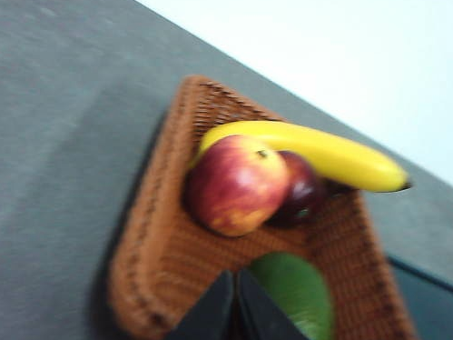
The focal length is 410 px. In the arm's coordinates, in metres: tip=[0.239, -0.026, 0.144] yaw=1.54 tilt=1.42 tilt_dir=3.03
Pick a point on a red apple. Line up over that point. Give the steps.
Red apple: at (236, 185)
Where the gripper would land: below the picture
Gap right in the picture: about 0.027 m
Gap up in the picture: about 0.152 m
Picture right, in the arm's axes = (cos(yaw), sin(yaw)) = (cos(1.54), sin(1.54)) = (0.031, 1.000)
Picture up, in the arm's axes = (-sin(yaw), cos(yaw)) = (-1.000, 0.031)
Move = gap right * picture right + gap up * picture up = 0.027 * (0.031, 1.000) + 0.152 * (-1.000, 0.031) = (-0.151, 0.032) m
New position = tip + move = (0.239, -0.026) + (-0.151, 0.032) = (0.088, 0.006) m
Length of the move = sqrt((-0.151)^2 + 0.032^2) = 0.154 m
Lined up before moving (within 0.02 m)? 0.154 >= 0.02, so no
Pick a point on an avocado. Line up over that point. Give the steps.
Avocado: at (299, 294)
Where the gripper would land: below the picture
Gap right in the picture: about 0.073 m
Gap up in the picture: about 0.080 m
Picture right, in the arm's axes = (cos(yaw), sin(yaw)) = (cos(1.54), sin(1.54)) = (0.031, 1.000)
Picture up, in the arm's axes = (-sin(yaw), cos(yaw)) = (-1.000, 0.031)
Move = gap right * picture right + gap up * picture up = 0.073 * (0.031, 1.000) + 0.080 * (-1.000, 0.031) = (-0.078, 0.075) m
New position = tip + move = (0.239, -0.026) + (-0.078, 0.075) = (0.161, 0.049) m
Length of the move = sqrt((-0.078)^2 + 0.075^2) = 0.108 m
Lined up before moving (within 0.02 m)? 0.108 >= 0.02, so no
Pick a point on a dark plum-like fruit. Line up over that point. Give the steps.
Dark plum-like fruit: at (303, 192)
Where the gripper would land: below the picture
Gap right in the picture: about 0.094 m
Gap up in the picture: about 0.202 m
Picture right, in the arm's axes = (cos(yaw), sin(yaw)) = (cos(1.54), sin(1.54)) = (0.031, 1.000)
Picture up, in the arm's axes = (-sin(yaw), cos(yaw)) = (-1.000, 0.031)
Move = gap right * picture right + gap up * picture up = 0.094 * (0.031, 1.000) + 0.202 * (-1.000, 0.031) = (-0.199, 0.100) m
New position = tip + move = (0.239, -0.026) + (-0.199, 0.100) = (0.040, 0.074) m
Length of the move = sqrt((-0.199)^2 + 0.100^2) = 0.223 m
Lined up before moving (within 0.02 m)? 0.223 >= 0.02, so no
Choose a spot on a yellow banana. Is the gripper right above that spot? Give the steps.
Yellow banana: at (320, 154)
Where the gripper would land: below the picture
Gap right in the picture: about 0.104 m
Gap up in the picture: about 0.247 m
Picture right, in the arm's axes = (cos(yaw), sin(yaw)) = (cos(1.54), sin(1.54)) = (0.031, 1.000)
Picture up, in the arm's axes = (-sin(yaw), cos(yaw)) = (-1.000, 0.031)
Move = gap right * picture right + gap up * picture up = 0.104 * (0.031, 1.000) + 0.247 * (-1.000, 0.031) = (-0.244, 0.112) m
New position = tip + move = (0.239, -0.026) + (-0.244, 0.112) = (-0.005, 0.086) m
Length of the move = sqrt((-0.244)^2 + 0.112^2) = 0.268 m
Lined up (within 0.02 m)? 0.268 >= 0.02, so no
